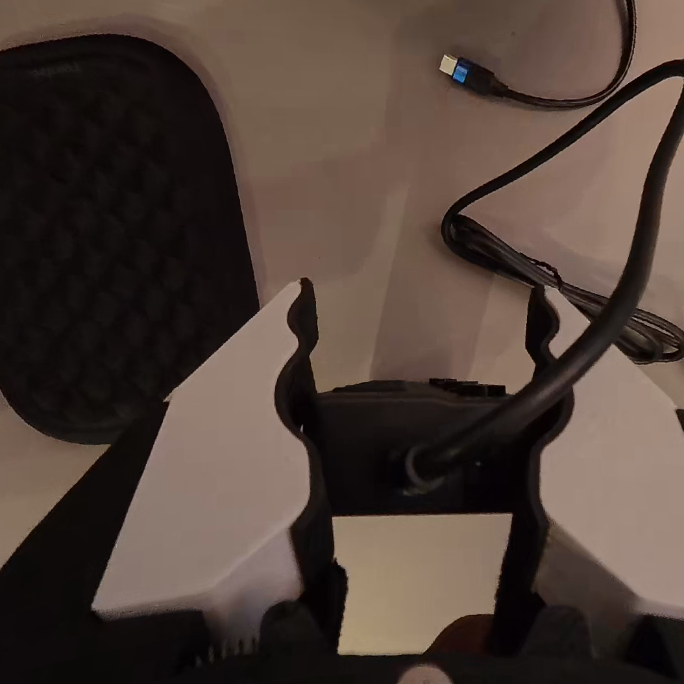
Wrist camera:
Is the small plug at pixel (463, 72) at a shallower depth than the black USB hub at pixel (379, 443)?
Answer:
no
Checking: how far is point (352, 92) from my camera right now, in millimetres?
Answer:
252 millimetres
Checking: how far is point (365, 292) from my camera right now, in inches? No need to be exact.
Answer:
10 inches
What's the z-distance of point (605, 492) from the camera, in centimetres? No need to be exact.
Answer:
7 centimetres
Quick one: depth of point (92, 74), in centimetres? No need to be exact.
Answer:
25 centimetres
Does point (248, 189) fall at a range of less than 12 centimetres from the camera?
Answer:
no
